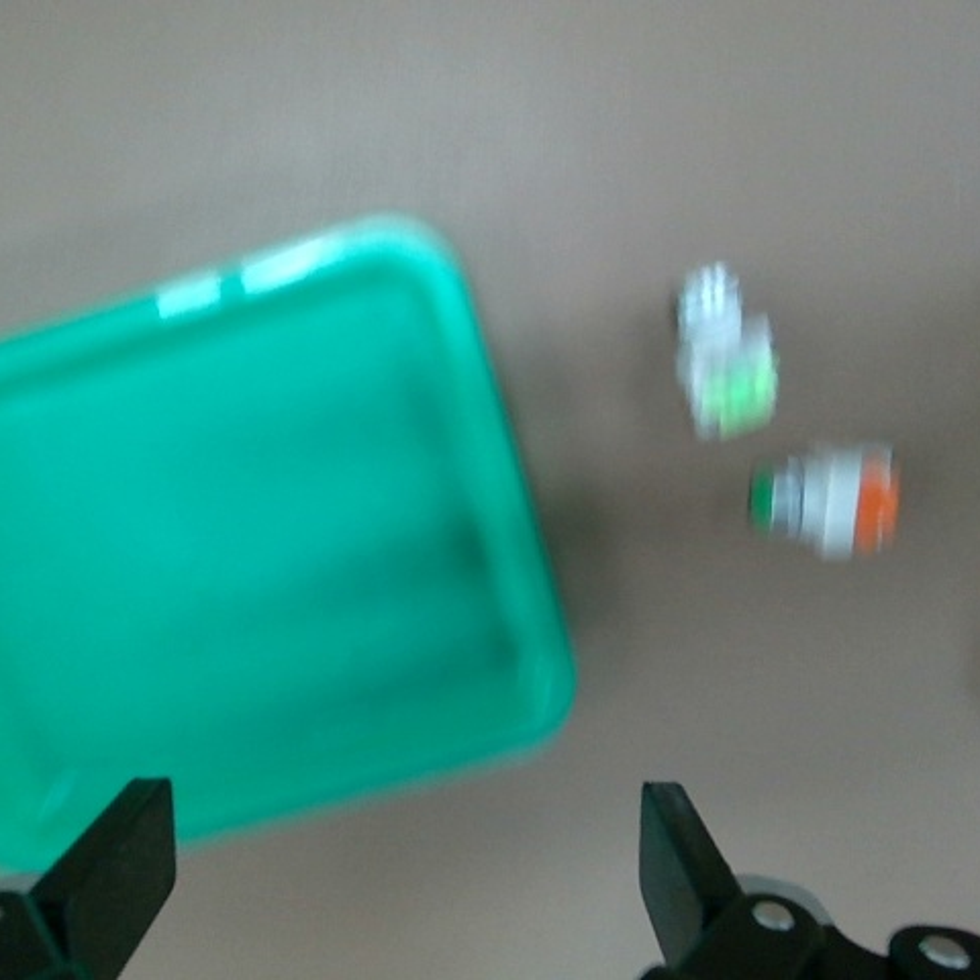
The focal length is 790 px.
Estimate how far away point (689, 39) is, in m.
0.34
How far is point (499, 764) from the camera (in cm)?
43.6
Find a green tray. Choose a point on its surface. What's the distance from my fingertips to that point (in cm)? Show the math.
Where the fingertips would meet: at (410, 798), depth: about 16.4 cm
Green tray: at (186, 554), depth: about 39.6 cm
Forward = object depth - fingertip depth = 39.6 - 16.4 = 23.2 cm
Right of the fingertips: about -12.6 cm
Down from the fingertips: about -3.4 cm
Total distance = sqrt(forward^2 + right^2 + down^2) = sqrt(23.2^2 + (-12.6)^2 + (-3.4)^2) = 26.6 cm
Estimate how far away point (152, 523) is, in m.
0.39
